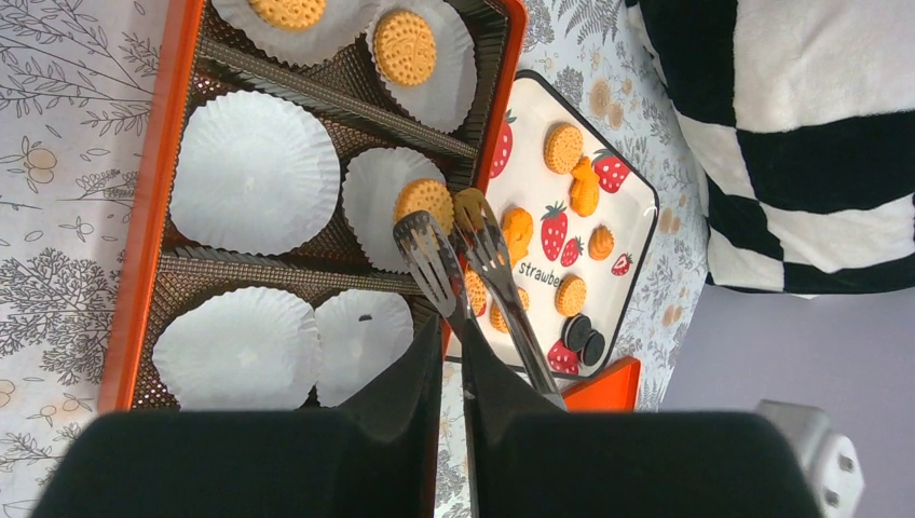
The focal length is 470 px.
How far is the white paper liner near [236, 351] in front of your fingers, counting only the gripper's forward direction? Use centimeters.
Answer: 6.5 cm
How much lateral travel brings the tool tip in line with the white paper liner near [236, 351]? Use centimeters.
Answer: 14.1 cm to the left
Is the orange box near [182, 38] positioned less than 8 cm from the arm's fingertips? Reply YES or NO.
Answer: NO
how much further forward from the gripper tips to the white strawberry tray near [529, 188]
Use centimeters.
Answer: 26.9 cm
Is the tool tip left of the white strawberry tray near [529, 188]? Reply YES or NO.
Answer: YES
